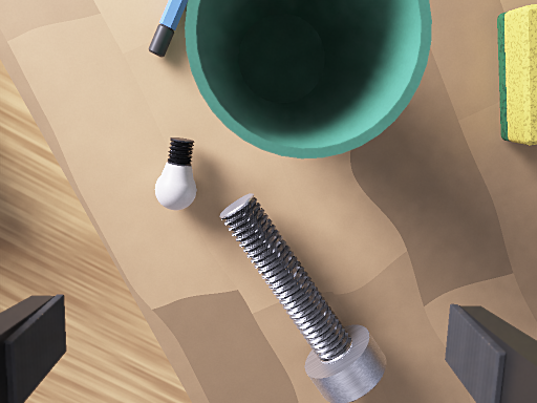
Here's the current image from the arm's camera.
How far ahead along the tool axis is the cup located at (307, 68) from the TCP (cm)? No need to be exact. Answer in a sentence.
The gripper's remaining advance to be level with the cup located at (307, 68) is 12 cm.
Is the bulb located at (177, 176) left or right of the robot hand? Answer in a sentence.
To bring the tool in line with the bulb located at (177, 176), nudge it left.
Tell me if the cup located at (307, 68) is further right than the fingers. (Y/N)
Y
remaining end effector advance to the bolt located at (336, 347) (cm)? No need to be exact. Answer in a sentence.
Counting only the direction the gripper points, the bolt located at (336, 347) is ahead of the jaw tips by 10 cm.
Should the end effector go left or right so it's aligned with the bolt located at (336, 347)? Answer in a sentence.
To grasp the bolt located at (336, 347), the jaws have to slide right.
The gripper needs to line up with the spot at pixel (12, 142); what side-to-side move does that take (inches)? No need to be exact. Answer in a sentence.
For the fingers to line up with the spot at pixel (12, 142), the hand should shift 5 in left.
